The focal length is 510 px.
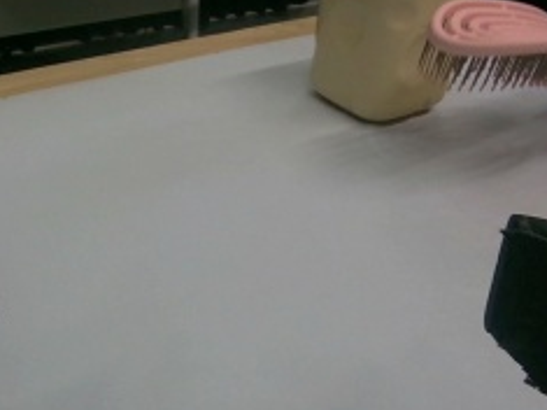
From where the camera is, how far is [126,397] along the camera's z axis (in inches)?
7.23

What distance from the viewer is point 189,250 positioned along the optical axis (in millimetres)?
254

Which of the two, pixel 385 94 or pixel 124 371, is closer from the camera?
pixel 124 371

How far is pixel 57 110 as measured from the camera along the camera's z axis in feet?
1.178

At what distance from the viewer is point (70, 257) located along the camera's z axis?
0.786ft

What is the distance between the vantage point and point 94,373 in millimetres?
190

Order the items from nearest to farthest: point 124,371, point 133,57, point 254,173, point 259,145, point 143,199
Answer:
point 124,371, point 143,199, point 254,173, point 259,145, point 133,57

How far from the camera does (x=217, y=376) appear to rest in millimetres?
197

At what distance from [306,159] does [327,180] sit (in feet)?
0.085

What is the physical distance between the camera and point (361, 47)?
35.7cm

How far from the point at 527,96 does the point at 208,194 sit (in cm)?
30.1

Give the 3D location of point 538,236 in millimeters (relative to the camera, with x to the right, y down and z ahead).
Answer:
(41, 5, 86)

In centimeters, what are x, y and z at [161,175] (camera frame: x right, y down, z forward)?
(-6.9, -1.8, 30.4)

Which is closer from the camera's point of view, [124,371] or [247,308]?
[124,371]

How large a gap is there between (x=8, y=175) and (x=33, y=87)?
0.177 meters

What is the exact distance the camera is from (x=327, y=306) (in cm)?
23.5

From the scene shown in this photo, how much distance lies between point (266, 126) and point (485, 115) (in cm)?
17.2

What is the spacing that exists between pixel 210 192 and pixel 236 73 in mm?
182

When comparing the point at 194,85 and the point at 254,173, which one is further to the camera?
the point at 194,85

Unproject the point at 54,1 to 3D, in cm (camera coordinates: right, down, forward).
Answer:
(-71.5, -67.1, 157.2)

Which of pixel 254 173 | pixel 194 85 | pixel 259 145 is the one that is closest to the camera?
pixel 254 173

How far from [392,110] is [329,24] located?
0.248ft

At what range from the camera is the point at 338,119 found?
0.387m
